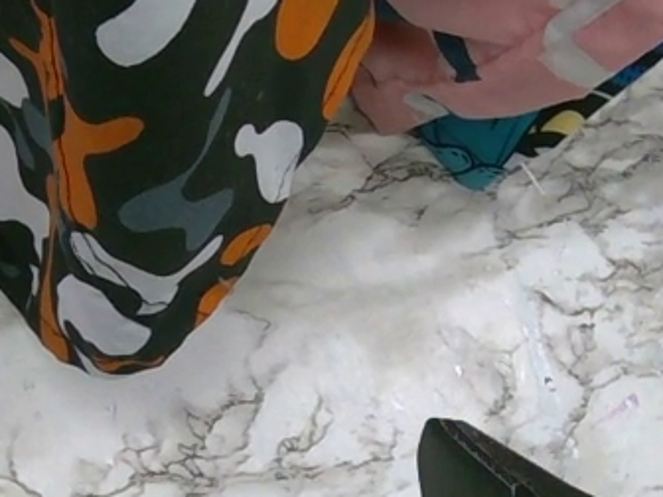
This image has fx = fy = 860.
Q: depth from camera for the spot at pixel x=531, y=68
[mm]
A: approx. 259 millimetres
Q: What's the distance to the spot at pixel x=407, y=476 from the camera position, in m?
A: approx. 0.325 metres
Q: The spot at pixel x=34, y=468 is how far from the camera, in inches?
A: approx. 11.2 inches
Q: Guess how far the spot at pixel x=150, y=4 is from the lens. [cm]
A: approx. 12.1 centimetres
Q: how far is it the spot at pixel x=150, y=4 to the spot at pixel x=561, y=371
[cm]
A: approx. 28.1 centimetres
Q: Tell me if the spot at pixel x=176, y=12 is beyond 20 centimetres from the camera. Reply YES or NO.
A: NO
